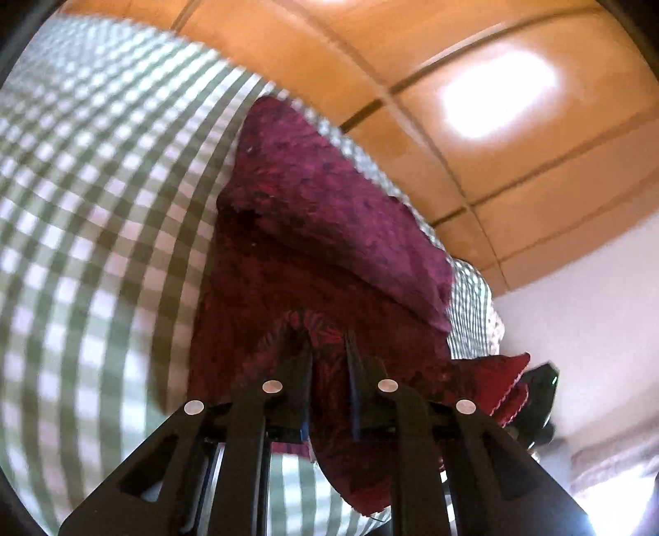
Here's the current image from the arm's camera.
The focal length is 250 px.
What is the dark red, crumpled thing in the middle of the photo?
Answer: It is a piece of cloth, partly folded over.
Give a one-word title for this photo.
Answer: Folding
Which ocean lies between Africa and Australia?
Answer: The Indian Ocean
checking depth order, the orange tiled floor at [514, 144] or the dark red cloth at [312, 230] nearer the camera? Reply in plain English.
Answer: That's the dark red cloth.
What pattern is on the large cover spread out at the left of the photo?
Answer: It has a green and white checked pattern.
